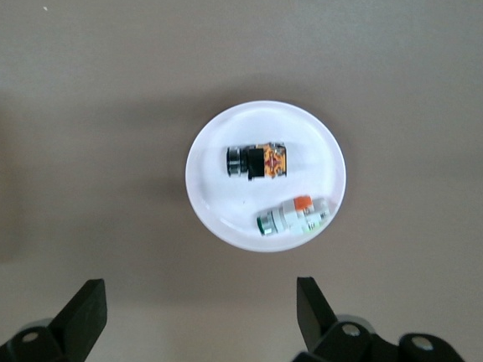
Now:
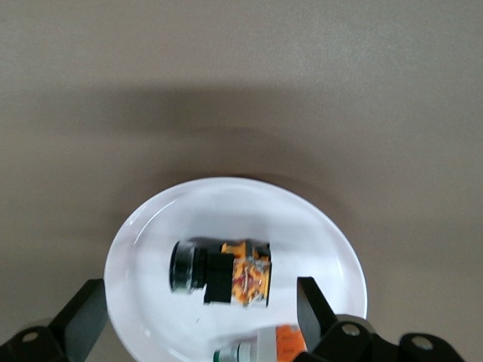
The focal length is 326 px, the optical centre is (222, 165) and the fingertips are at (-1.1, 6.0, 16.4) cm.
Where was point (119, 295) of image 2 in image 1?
[193, 187]
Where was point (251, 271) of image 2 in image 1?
[274, 156]
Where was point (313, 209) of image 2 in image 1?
[308, 114]
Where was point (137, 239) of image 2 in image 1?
[202, 151]
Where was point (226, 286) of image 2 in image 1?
[261, 166]
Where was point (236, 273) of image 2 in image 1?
[266, 158]
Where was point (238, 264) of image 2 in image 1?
[266, 152]
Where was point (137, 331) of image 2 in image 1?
[206, 209]
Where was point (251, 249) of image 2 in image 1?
[273, 144]
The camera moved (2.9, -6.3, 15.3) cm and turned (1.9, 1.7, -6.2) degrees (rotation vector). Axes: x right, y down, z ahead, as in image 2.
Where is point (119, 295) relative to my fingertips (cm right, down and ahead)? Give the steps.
Match in image 1: (193, 187)
Lens distortion: small
Corrected for the turn = (193, 187) rotated by (-1.9, -1.7, 6.2) degrees = (180, 194)
Disparity in y = 194 - 295 = -101 px
Pixels from centre = 194 - 165 = 29 px
Depth = (focal length * move down - pixels from centre * move ahead) / disparity = (326 * (-6.3) - 29 * 15.3) / (-101) = (-2053.8 - 443.7) / (-101) = -2497.5 / (-101) = 24.7 cm
Right of the camera = (x - centre x) * depth / focal length = (119 - 222) * 24.7 / 326 = -7.8 cm
Down from the camera = (y - centre y) * depth / focal length = (295 - 165) * 24.7 / 326 = 9.8 cm
From the fingertips = (right, down, depth) - fingertips = (-7.8, 9.8, 24.7) - (-1.1, 6.0, 16.4) = (-6.7, 3.8, 8.3) cm
Between the fingers? no
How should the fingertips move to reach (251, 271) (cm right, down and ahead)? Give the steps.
Match in image 1: (274, 156)
Lens distortion: small
Corrected for the turn = (274, 156) rotated by (-1.9, -1.7, 6.2) degrees = (264, 172)
Disparity in y = 172 - 271 = -99 px
Pixels from centre = 172 - 165 = 7 px
Depth = (focal length * move down - pixels from centre * move ahead) / disparity = (326 * (-6.3) - 7 * 15.3) / (-99) = (-2053.8 - 107.1) / (-99) = -2160.9 / (-99) = 21.8 cm
Right of the camera = (x - centre x) * depth / focal length = (251 - 222) * 21.8 / 326 = 1.9 cm
Down from the camera = (y - centre y) * depth / focal length = (271 - 165) * 21.8 / 326 = 7.1 cm
From the fingertips = (right, down, depth) - fingertips = (1.9, 7.1, 21.8) - (-1.1, 6.0, 16.4) = (3.0, 1.1, 5.4) cm
Between the fingers? no
